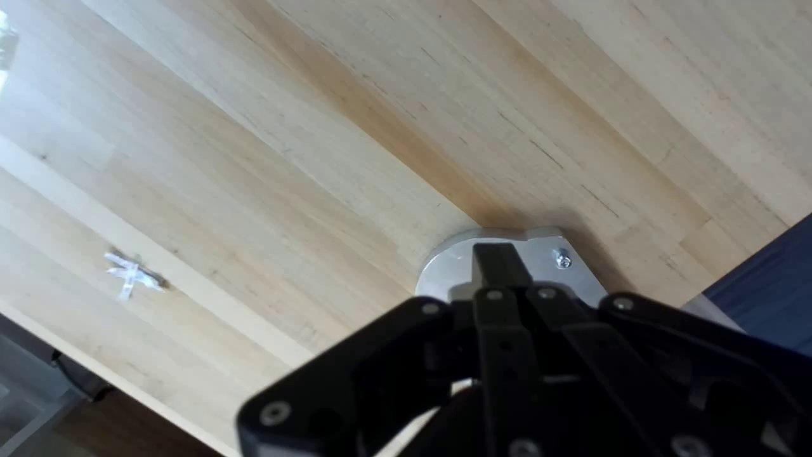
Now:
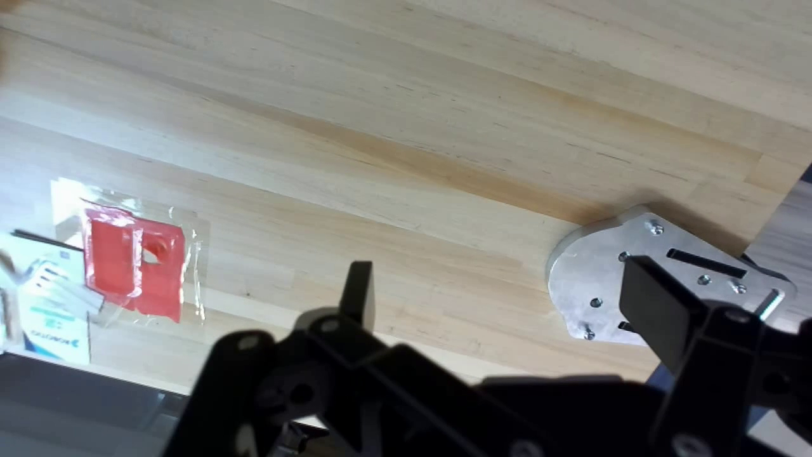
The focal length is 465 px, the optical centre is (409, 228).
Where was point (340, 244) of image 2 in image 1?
[183, 136]
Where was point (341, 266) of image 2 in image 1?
[175, 166]
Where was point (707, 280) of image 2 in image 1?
hidden
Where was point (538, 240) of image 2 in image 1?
[425, 226]
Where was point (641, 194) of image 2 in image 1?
[562, 214]
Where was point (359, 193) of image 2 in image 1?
[227, 74]
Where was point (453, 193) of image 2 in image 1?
[344, 122]
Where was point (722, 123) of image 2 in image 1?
[681, 160]
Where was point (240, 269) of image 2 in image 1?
[42, 118]
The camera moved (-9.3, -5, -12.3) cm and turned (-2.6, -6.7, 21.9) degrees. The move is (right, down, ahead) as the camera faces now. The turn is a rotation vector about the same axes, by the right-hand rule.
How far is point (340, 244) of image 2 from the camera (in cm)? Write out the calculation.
In image 1: (183, 136)
Lens distortion: small
Corrected for the turn = (183, 136) rotated by (2.6, 6.7, -21.9) degrees = (224, 197)
Disparity in x = 224 - 340 = -116 px
Pixels from centre = 224 - 409 = -185 px
Depth = (focal length · move right - pixels from centre · move ahead) / disparity = (465 · (-9.3) - (-185) · (-12.3)) / (-116) = (-4324.5 - 2275.5) / (-116) = -6600 / (-116) = 56.9 cm
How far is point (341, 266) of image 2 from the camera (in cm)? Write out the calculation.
In image 1: (175, 166)
Lens distortion: small
Corrected for the turn = (175, 166) rotated by (2.6, 6.7, -21.9) degrees = (228, 226)
Disparity in x = 228 - 341 = -113 px
Pixels from centre = 228 - 409 = -181 px
Depth = (focal length · move right - pixels from centre · move ahead) / disparity = (465 · (-9.3) - (-181) · (-12.3)) / (-113) = (-4324.5 - 2226.3) / (-113) = -6550.8 / (-113) = 58.0 cm
